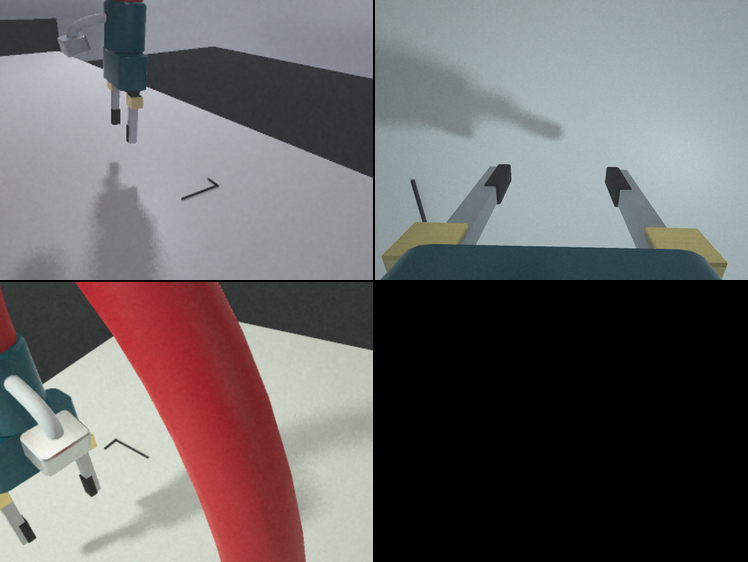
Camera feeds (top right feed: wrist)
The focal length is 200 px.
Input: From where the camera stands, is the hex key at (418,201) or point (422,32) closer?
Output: point (422,32)
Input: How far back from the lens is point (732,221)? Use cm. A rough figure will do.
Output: approx. 23 centimetres
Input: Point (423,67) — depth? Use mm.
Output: approx. 183 millimetres
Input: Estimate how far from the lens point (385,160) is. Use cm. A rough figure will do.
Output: approx. 20 centimetres
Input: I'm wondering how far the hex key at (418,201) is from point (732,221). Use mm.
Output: approx. 359 millimetres
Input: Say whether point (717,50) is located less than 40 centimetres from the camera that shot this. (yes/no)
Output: yes
